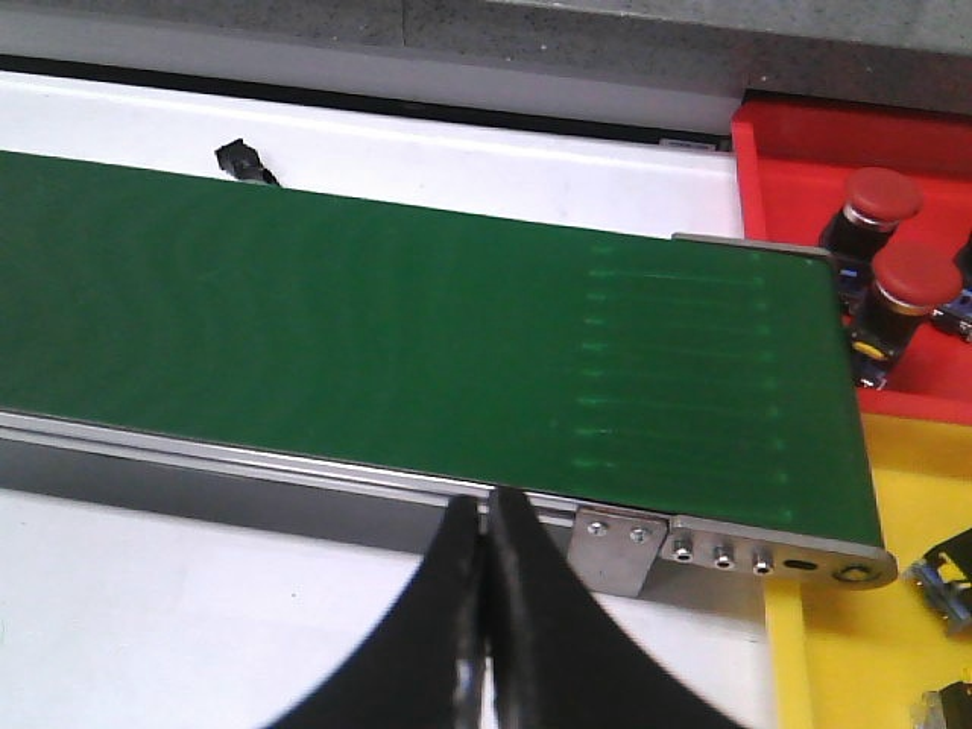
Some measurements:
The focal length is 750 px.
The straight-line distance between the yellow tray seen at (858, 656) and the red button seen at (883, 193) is 22 centimeters.
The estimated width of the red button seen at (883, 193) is 4 centimeters.
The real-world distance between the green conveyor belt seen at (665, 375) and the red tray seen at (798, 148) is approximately 27 centimeters.
